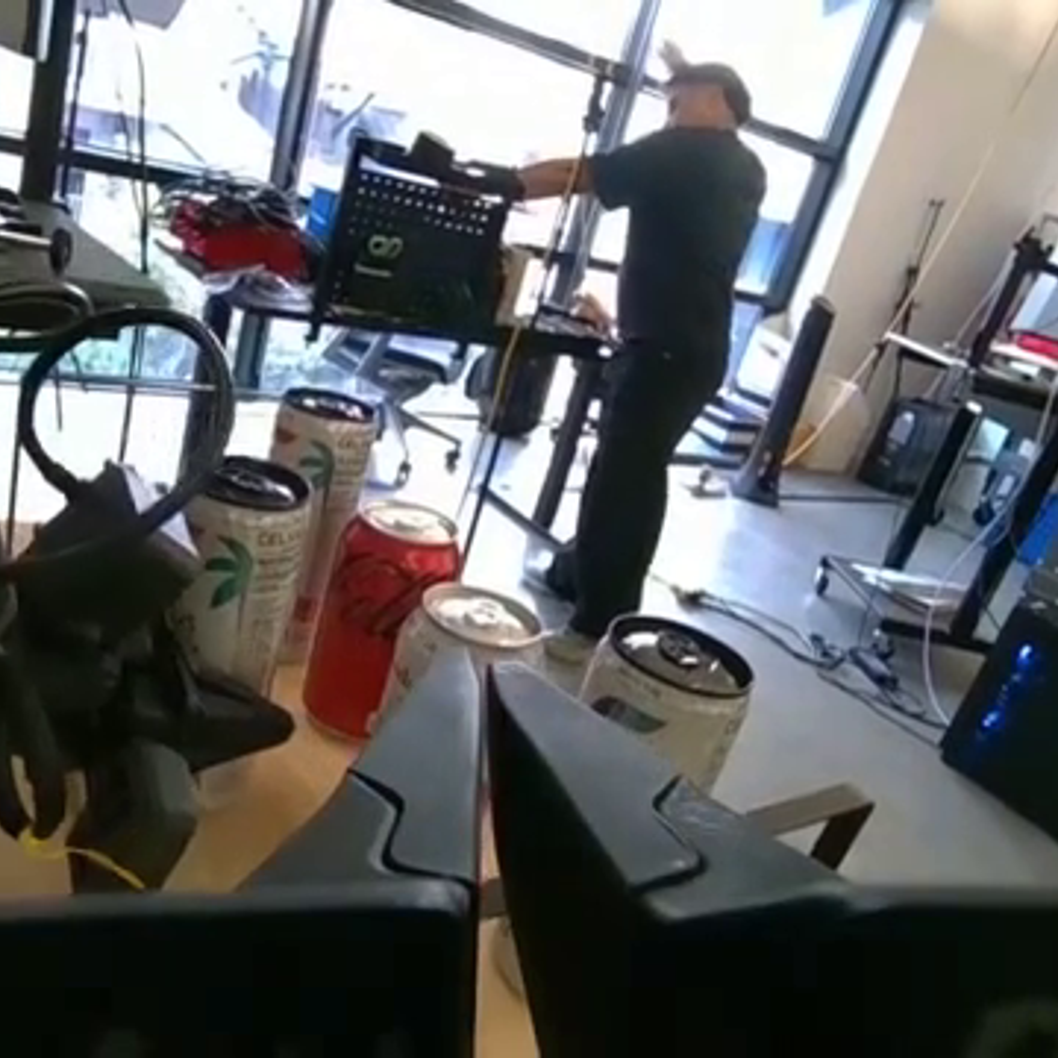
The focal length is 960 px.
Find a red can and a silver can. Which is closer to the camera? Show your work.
Red can: pixel (398, 556), depth ≈ 47.3 cm
Silver can: pixel (468, 618), depth ≈ 40.6 cm
Compare the depths: 40.6 < 47.3
Closer to the camera: silver can
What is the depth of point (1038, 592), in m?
2.50
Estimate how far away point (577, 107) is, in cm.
417.9
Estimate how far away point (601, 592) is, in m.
2.69
